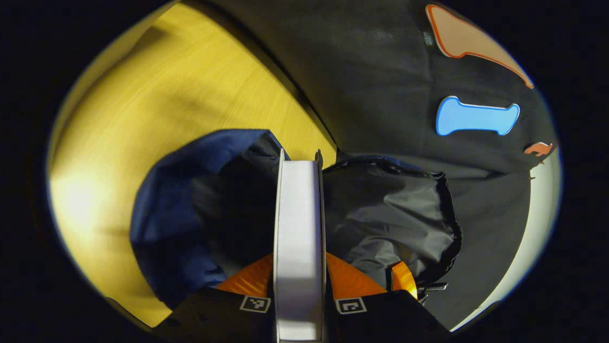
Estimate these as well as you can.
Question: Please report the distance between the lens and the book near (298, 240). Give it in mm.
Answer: Estimated at 108 mm.

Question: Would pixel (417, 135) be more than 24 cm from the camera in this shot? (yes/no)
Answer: yes

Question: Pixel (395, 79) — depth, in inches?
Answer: About 9.7 in from the camera.

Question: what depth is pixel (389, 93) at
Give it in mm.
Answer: Depth: 292 mm.

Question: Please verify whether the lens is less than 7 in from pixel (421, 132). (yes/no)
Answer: no

